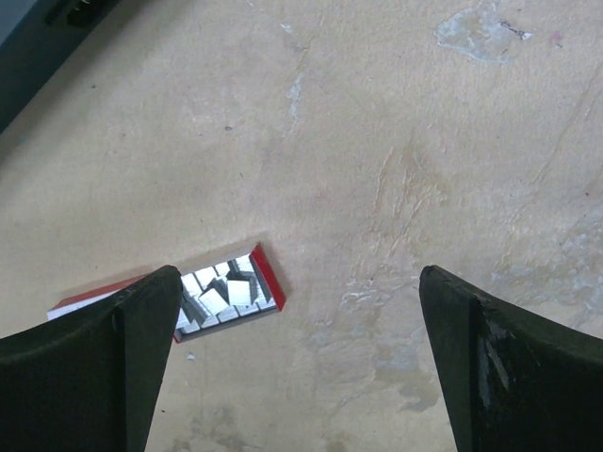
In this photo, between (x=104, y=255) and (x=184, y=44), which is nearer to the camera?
(x=184, y=44)

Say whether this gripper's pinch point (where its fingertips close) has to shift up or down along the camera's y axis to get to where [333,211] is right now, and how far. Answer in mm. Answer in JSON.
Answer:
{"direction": "up", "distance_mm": 25}

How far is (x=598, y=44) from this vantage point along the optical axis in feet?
0.54

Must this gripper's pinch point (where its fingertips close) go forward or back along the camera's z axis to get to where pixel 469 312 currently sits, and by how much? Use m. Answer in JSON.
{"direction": "back", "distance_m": 0.043}

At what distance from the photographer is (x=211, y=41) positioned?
18.8 cm

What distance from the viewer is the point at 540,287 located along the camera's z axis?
19.9 centimetres

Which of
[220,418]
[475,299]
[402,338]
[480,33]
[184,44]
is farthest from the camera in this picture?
[220,418]

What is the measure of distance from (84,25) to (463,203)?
0.19 meters

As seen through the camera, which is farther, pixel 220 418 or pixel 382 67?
pixel 220 418

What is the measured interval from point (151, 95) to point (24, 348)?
0.504 feet

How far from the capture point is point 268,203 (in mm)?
208

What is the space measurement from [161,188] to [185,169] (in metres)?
0.02

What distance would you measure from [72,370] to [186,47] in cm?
15.7

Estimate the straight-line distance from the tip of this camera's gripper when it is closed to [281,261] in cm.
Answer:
6.9

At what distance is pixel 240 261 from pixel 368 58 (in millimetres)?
114

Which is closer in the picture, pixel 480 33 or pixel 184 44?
pixel 480 33

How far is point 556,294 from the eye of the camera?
0.20 m

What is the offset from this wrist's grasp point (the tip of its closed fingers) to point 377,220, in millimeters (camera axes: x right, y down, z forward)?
(38, -20, 53)

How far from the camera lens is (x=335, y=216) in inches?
8.05

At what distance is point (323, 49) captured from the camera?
0.594 feet

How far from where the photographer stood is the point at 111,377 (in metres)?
0.10

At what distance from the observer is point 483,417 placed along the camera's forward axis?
0.10 meters

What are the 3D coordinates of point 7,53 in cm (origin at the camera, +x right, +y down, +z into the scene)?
(-11.6, -6.8, 16.2)

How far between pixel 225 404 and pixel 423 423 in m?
0.12

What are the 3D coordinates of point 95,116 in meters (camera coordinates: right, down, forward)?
(-0.105, -0.056, 0.208)

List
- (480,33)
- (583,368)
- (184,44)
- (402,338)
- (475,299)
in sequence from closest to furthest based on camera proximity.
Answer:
(583,368)
(475,299)
(480,33)
(184,44)
(402,338)

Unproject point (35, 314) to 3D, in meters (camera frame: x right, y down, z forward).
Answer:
(-0.169, 0.056, 0.257)
